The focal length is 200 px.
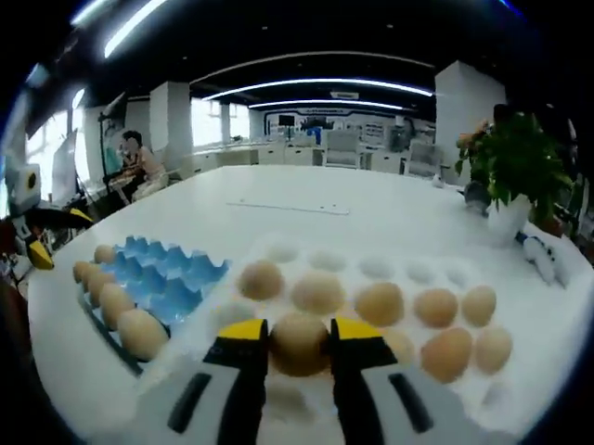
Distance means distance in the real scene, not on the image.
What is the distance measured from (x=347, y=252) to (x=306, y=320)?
0.401 ft

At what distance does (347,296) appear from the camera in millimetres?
155

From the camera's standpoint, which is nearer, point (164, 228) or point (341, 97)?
point (164, 228)

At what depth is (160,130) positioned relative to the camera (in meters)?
3.02

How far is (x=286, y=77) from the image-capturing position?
379.9cm

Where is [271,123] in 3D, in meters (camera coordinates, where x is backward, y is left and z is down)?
(-5.690, 0.928, -3.480)

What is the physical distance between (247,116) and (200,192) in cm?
663.3

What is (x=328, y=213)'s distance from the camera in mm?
404

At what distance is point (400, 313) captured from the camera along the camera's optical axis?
0.418 feet

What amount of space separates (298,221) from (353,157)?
89.50 inches

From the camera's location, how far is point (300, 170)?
85.5 centimetres

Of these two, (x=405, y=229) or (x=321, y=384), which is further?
(x=405, y=229)

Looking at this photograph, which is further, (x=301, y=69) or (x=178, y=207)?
(x=301, y=69)

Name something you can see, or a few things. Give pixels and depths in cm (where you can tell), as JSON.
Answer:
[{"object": "person", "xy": [139, 153]}, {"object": "blue egg tray", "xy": [172, 278], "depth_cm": 16.3}, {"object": "white tray", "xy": [371, 269], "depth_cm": 18.9}, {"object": "potted plant", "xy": [515, 167]}]

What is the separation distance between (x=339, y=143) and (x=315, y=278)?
2496 mm

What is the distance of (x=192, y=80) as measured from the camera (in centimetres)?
301.9

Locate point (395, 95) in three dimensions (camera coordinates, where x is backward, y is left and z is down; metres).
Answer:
(-4.633, -3.096, -4.320)

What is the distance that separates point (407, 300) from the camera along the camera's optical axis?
145 mm
